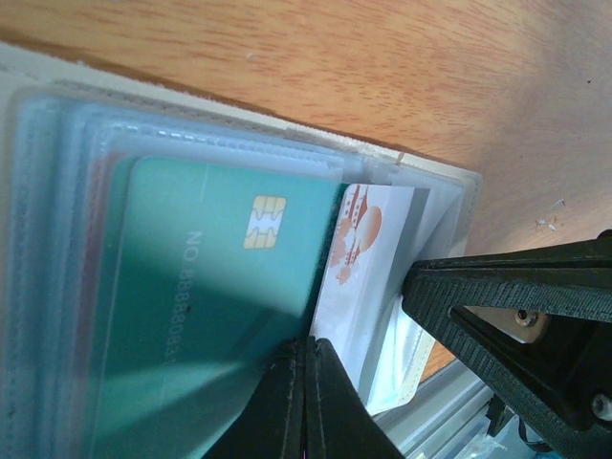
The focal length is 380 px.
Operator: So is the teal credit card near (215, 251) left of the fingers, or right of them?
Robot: Left.
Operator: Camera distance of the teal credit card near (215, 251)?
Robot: 7.1cm.
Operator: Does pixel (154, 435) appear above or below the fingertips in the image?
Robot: Below.
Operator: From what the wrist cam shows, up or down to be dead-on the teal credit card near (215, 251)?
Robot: Up.
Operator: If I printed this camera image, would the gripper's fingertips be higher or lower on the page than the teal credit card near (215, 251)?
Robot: Lower.
